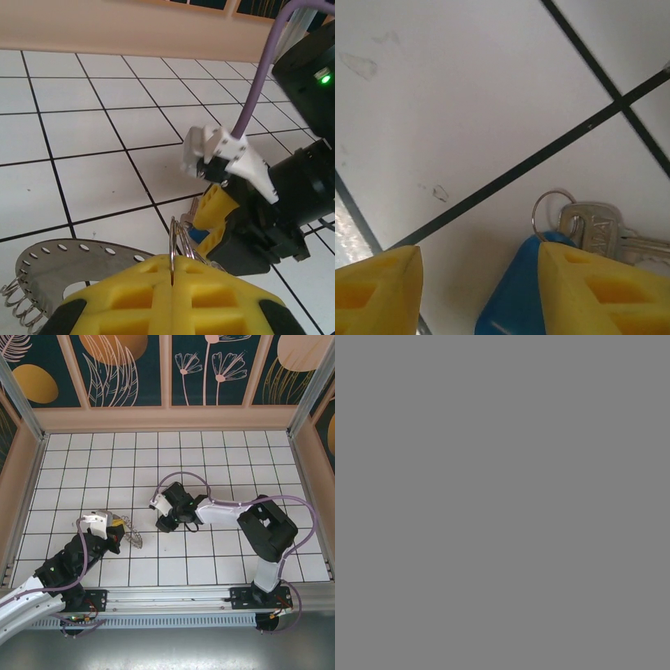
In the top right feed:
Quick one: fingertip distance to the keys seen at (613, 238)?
4.8 centimetres
